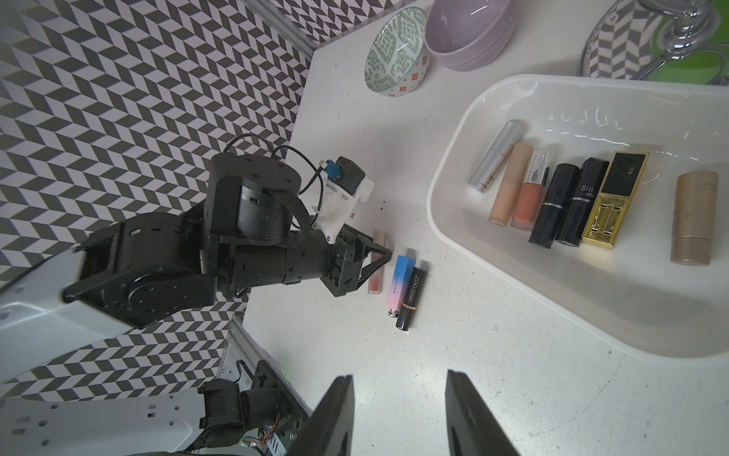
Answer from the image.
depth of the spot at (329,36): 63.9 cm
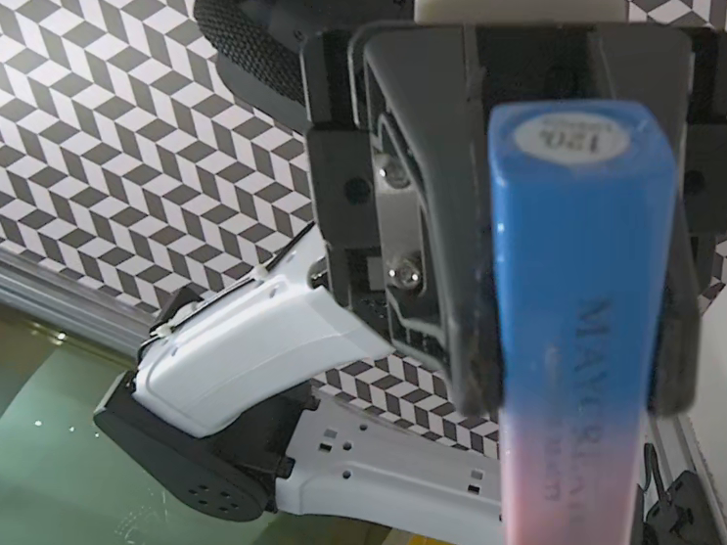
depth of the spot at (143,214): 70.8 cm
